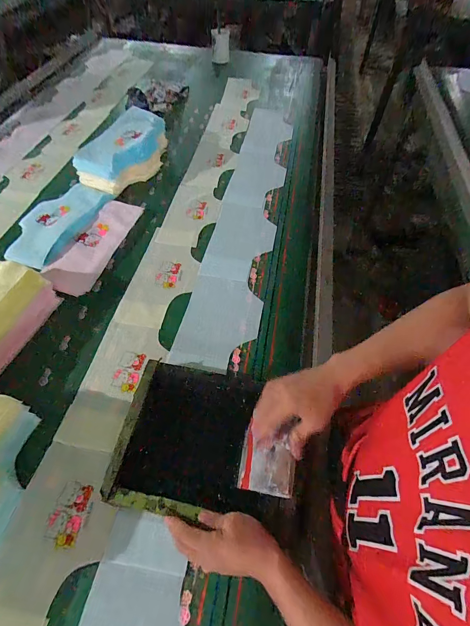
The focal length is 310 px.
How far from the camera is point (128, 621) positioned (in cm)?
39.7

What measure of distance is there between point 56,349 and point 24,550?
1.085 feet

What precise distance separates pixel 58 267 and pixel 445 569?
820 mm

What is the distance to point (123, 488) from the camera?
45.1cm

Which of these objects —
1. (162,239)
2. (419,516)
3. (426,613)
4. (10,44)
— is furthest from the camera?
(10,44)

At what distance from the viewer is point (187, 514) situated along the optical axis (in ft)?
1.442

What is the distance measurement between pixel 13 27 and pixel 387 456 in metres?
1.811

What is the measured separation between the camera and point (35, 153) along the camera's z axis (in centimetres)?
101.3

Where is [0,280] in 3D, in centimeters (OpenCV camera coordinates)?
(-46.7, -6.5, 61.1)

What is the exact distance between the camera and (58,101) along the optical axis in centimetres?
127.1

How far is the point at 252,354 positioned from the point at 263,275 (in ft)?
0.677

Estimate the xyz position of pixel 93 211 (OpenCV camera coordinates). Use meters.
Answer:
(-0.383, -0.275, 0.828)

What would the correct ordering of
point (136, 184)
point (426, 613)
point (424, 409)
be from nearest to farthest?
point (426, 613), point (424, 409), point (136, 184)

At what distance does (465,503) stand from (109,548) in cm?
45.6

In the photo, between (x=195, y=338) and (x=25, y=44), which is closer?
(x=195, y=338)

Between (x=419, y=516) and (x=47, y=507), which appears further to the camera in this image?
(x=47, y=507)

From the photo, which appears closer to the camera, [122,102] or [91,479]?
[91,479]

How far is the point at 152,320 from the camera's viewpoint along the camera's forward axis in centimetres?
66.2

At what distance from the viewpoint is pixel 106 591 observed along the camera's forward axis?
415mm

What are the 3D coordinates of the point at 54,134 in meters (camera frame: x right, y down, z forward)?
(-0.643, -0.636, 1.092)

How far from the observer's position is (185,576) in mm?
427

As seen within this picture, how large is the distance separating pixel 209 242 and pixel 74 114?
3.067 feet

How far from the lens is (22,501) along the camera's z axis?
47.9 cm
